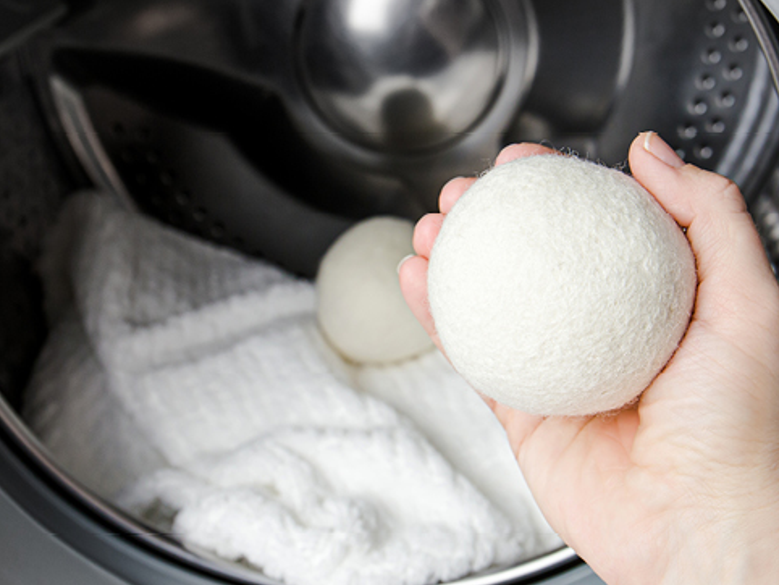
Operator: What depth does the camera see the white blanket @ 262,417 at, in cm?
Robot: I'd estimate 43.4 cm.
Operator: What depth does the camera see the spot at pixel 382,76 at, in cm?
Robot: I'd estimate 49.3 cm.
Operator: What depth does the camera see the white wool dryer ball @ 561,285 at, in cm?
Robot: I'd estimate 28.4 cm.
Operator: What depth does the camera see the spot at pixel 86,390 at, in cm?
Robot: I'd estimate 44.4 cm.
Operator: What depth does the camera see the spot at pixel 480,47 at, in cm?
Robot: I'd estimate 48.9 cm.
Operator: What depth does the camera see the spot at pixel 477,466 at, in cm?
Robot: I'd estimate 42.5 cm.
